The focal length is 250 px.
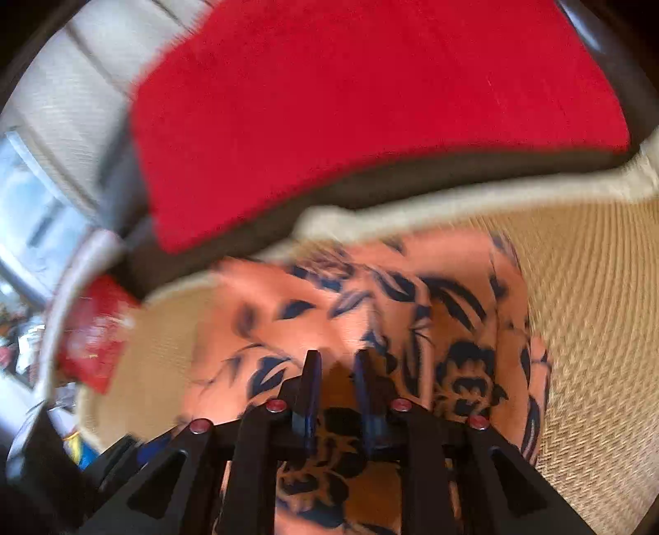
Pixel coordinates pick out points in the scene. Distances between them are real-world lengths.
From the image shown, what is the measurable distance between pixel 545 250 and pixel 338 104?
0.885 feet

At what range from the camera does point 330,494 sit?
0.279 ft

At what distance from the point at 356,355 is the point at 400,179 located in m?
0.235

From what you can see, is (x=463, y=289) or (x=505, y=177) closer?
(x=463, y=289)

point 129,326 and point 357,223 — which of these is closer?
point 357,223

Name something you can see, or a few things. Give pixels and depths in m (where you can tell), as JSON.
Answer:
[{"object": "small red packet", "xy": [93, 333]}, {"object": "cloth", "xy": [350, 313], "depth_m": 0.134}]

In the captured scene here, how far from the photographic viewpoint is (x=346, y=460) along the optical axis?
0.094 m

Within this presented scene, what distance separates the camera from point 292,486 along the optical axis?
0.089 meters

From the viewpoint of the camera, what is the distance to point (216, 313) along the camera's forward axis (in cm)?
17.4

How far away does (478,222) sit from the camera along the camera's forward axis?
221mm

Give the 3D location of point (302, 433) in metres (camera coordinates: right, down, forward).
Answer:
(-0.010, 0.047, 0.071)

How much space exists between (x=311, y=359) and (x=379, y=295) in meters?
0.049

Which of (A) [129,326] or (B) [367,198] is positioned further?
(A) [129,326]

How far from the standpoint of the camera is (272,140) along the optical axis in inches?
11.60

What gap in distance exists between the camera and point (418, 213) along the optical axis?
0.875 ft

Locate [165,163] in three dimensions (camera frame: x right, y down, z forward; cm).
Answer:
(-33.0, -24.5, 38.0)

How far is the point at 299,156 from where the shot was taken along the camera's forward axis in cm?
29.5

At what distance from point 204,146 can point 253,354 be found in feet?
1.226
